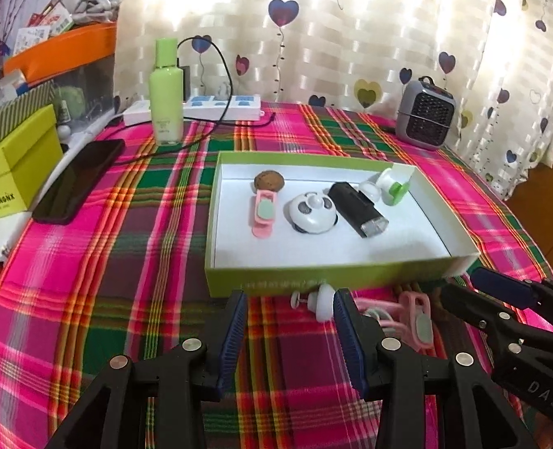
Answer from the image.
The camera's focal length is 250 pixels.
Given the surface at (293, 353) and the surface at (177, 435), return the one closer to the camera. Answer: The surface at (177, 435).
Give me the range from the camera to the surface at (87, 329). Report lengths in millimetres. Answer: Roughly 135 mm.
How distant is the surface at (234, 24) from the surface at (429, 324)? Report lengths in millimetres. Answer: Roughly 594 mm.
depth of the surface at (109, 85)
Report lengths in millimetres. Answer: Roughly 402 mm.
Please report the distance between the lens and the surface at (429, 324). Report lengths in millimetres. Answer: Roughly 144 mm.
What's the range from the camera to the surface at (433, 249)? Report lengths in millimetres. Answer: Roughly 227 mm.
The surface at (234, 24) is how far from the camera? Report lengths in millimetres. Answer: Roughly 408 mm.
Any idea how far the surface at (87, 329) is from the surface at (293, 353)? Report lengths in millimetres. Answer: Roughly 151 mm.
